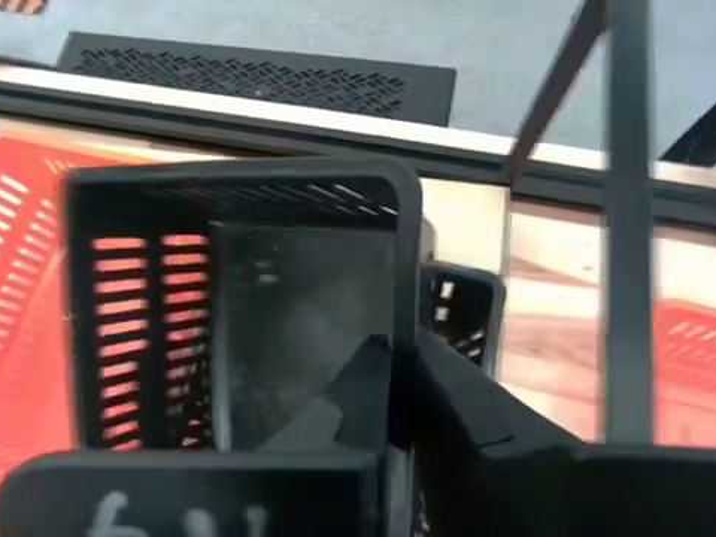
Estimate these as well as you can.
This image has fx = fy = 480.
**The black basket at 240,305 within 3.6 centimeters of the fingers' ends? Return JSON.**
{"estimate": false}

